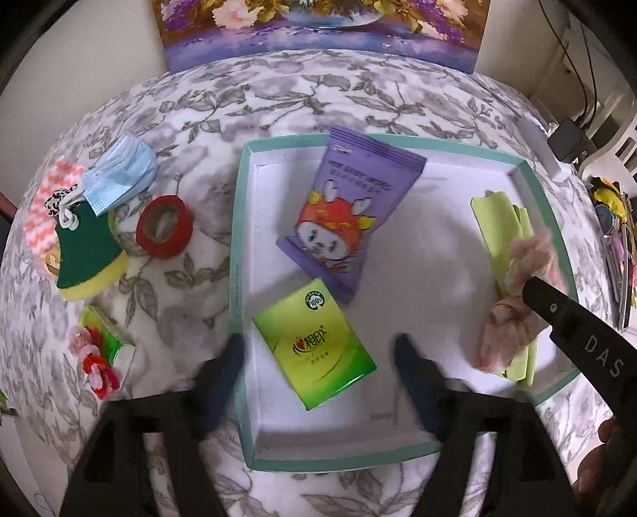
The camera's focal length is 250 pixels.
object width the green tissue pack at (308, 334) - 45 millimetres
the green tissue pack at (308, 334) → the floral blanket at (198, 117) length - 284 millimetres
